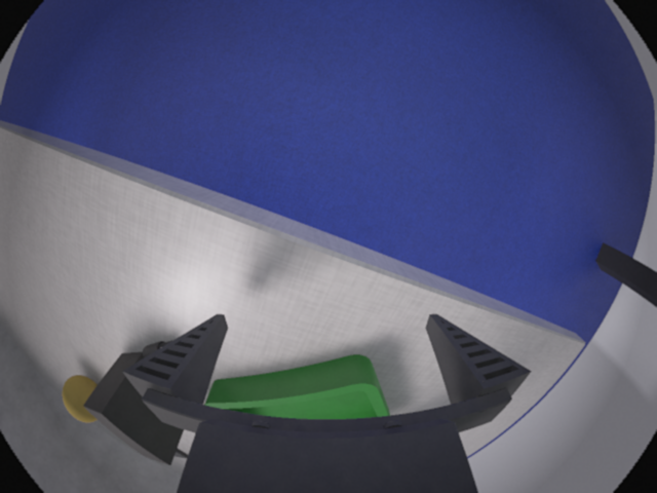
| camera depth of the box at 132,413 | 9.3 cm |
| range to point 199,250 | 10.5 cm |
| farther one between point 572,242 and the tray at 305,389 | point 572,242 |
